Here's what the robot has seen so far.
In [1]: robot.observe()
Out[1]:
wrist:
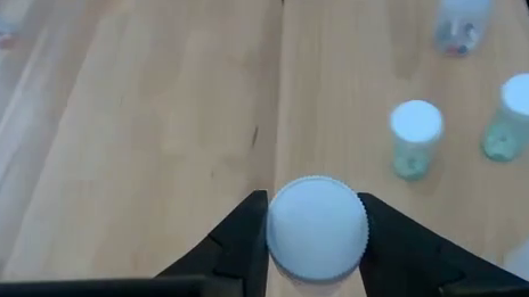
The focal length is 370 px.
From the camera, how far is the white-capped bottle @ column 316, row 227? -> 93 mm
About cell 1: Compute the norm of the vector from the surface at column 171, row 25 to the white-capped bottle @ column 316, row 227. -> 421 mm
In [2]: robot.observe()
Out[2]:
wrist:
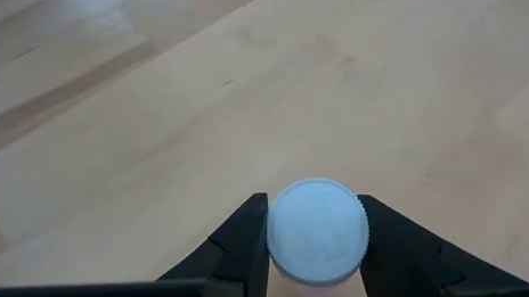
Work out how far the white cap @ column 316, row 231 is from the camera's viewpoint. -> 92 mm
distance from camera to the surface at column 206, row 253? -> 71 mm
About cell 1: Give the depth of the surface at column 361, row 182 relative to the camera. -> 255 mm
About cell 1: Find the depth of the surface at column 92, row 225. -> 358 mm
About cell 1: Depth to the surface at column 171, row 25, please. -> 457 mm
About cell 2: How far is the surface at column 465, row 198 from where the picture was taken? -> 169 mm
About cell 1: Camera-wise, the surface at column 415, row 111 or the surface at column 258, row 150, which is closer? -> the surface at column 415, row 111
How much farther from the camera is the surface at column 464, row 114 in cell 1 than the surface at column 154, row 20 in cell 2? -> 37 mm
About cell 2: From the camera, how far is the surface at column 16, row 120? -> 193 mm
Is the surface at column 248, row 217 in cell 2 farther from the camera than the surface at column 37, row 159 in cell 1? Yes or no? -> no
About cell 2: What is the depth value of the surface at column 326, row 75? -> 200 mm
